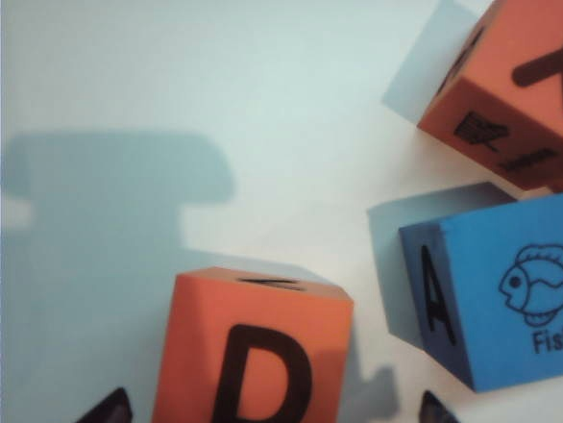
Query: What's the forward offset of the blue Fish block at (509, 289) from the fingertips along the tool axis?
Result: 3.5 centimetres
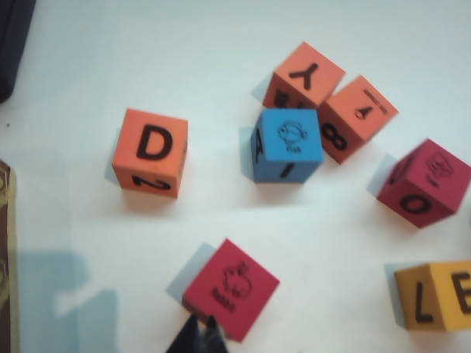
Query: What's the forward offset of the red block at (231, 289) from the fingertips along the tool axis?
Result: 11.8 centimetres
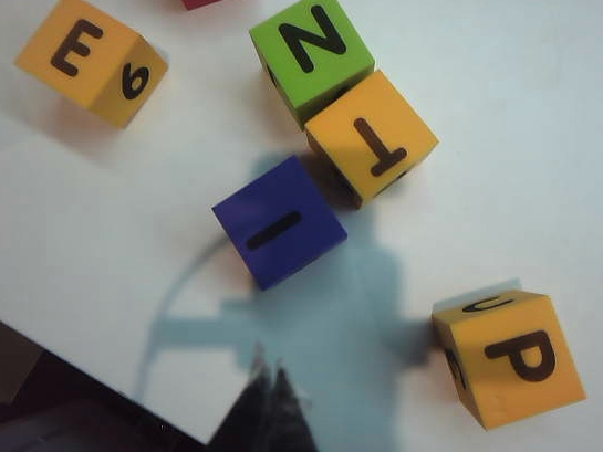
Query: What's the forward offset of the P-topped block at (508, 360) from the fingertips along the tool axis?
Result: 10.1 centimetres
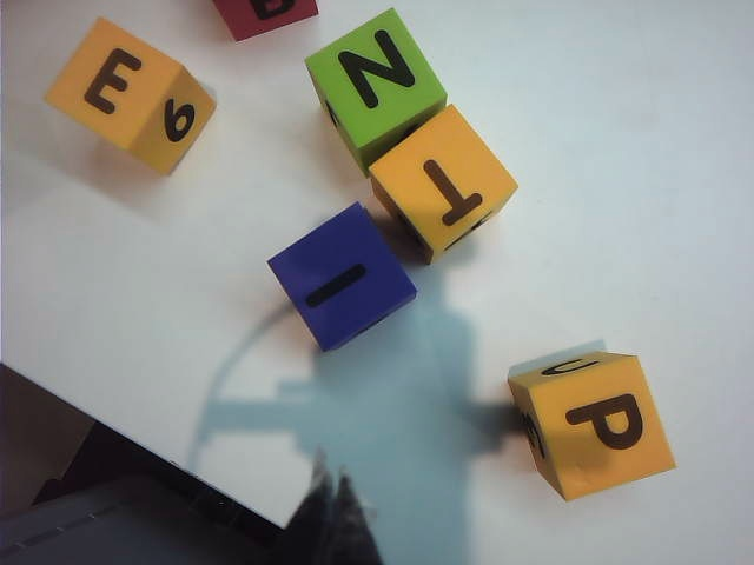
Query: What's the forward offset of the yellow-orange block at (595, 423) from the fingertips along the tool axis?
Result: 10.7 centimetres
